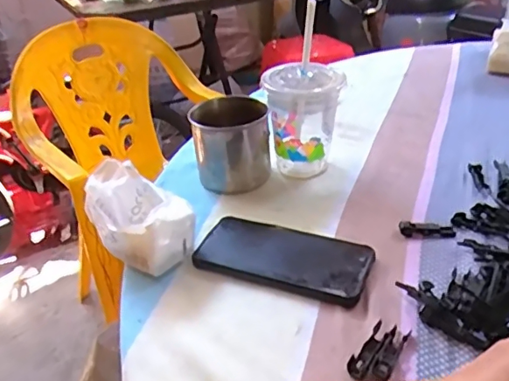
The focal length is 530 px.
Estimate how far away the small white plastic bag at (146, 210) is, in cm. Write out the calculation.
Edge pixels: (87, 179), (190, 253)
True size parallel to the image plane ≈ 13.1 cm
Size in the image = sqrt((190 - 87)^2 + (253 - 179)^2) = 127 px
Depth = focal length * true size / size in the image = 530 * 13.1 / 127 = 54.7 cm
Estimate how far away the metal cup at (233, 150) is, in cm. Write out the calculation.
Edge pixels: (230, 95), (230, 193)
True size parallel to the image plane ≈ 12.2 cm
Size in the image = 193 - 95 = 98 px
Depth = focal length * true size / size in the image = 530 * 12.2 / 98 = 66.0 cm
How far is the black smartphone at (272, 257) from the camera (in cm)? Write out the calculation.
Edge pixels: (205, 236), (366, 278)
True size parallel to the image plane ≈ 16.3 cm
Size in the image = sqrt((366 - 205)^2 + (278 - 236)^2) = 166 px
Depth = focal length * true size / size in the image = 530 * 16.3 / 166 = 52.0 cm
